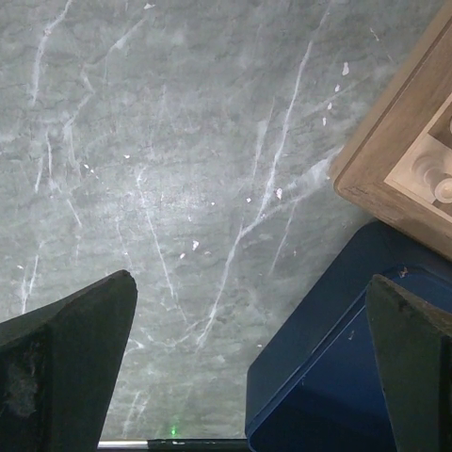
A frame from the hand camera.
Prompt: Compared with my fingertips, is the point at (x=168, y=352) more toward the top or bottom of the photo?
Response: Bottom.

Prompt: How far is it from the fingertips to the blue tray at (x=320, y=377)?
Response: Roughly 224 millimetres.

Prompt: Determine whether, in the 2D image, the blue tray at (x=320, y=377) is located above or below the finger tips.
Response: Below.

